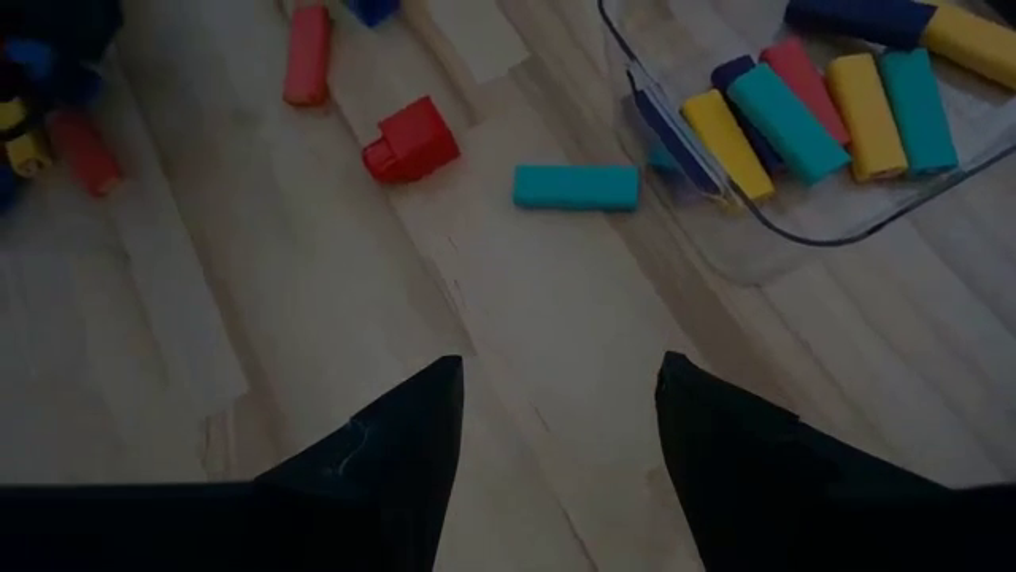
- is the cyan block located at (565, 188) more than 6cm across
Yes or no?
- no
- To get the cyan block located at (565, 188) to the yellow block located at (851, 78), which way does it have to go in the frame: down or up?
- up
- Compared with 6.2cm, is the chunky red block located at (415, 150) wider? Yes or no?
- no
